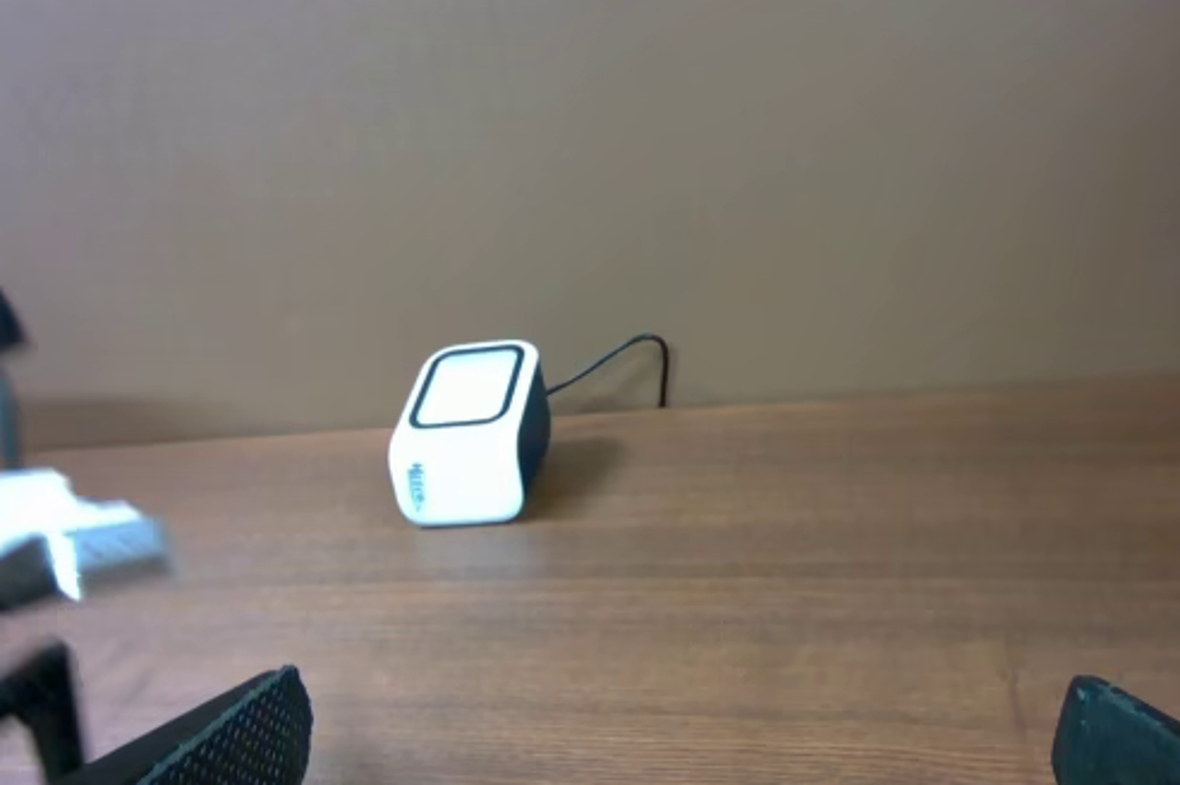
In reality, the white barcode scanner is 4.1 in wide.
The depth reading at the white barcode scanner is 19.9 in.
